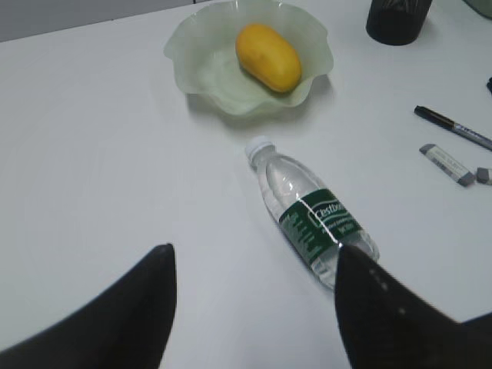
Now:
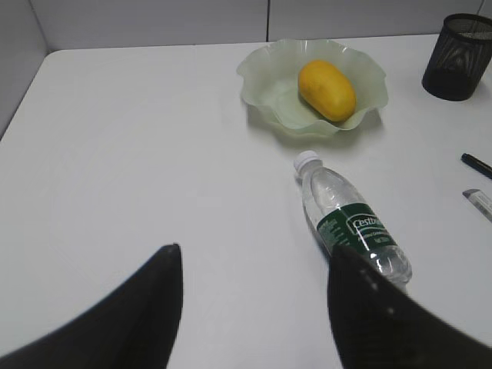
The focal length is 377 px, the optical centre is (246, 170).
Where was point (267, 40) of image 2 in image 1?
[194, 2]
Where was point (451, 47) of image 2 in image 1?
out of view
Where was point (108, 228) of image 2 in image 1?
[57, 263]
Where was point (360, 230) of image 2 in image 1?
[323, 221]
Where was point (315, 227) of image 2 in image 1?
[277, 220]
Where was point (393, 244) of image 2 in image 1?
[359, 229]
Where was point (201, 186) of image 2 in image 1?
[150, 194]
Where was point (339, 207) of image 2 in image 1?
[299, 199]
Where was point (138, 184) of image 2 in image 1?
[81, 205]
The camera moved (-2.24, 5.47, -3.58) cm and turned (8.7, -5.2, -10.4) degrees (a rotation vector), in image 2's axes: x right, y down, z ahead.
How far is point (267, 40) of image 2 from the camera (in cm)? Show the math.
Same point in image 1: (194, 2)
Lens distortion: small
Without the rotation = (194, 2) rotated by (-8.7, 5.2, 10.4) degrees = (255, 64)
Shift in y = 64 − 40 = 24 px
Pixels from centre = 64 − 170 = -106 px
Depth = (focal length × move down − pixels from centre × move ahead) ÷ shift = (377 × 5.47 − (-106) × (-3.58)) ÷ 24 = (2062.19 − 379.48) ÷ 24 = 1682.71 ÷ 24 = 70.1 cm
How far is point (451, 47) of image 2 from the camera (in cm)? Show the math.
Same point in image 1: out of view, so can't triangulate
Depth by eye ≈ 53.0 cm
